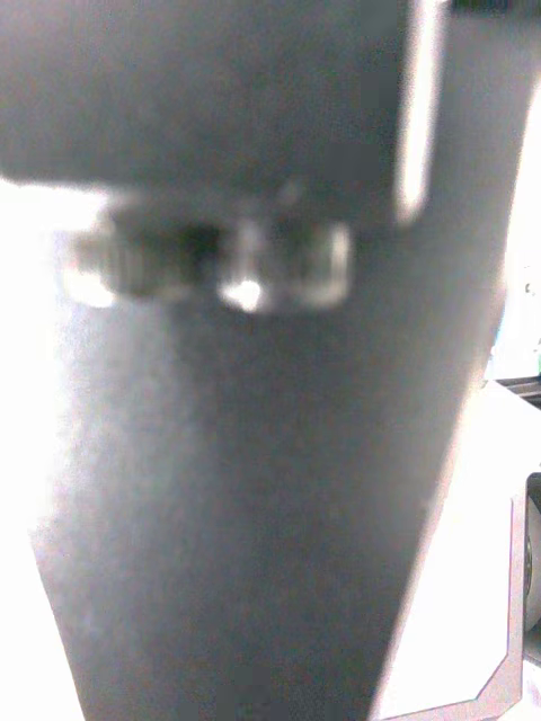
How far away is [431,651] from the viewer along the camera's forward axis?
0.210m

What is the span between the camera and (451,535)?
0.226 meters

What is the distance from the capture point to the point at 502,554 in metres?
0.233

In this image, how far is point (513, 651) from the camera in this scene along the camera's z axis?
0.744 feet

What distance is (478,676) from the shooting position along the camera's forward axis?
8.53 inches

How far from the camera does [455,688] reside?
0.694 ft

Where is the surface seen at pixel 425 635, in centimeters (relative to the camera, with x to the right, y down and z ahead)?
(7.7, 13.2, 21.1)

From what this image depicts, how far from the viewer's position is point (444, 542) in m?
0.224

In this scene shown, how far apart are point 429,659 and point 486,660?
0.113 feet

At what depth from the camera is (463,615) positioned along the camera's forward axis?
0.720 feet

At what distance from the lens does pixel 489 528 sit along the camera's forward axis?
0.234 metres

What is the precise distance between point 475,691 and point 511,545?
73mm

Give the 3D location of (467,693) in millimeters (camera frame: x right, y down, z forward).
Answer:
(99, 162, 213)

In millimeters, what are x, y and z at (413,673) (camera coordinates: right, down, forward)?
(70, 146, 206)
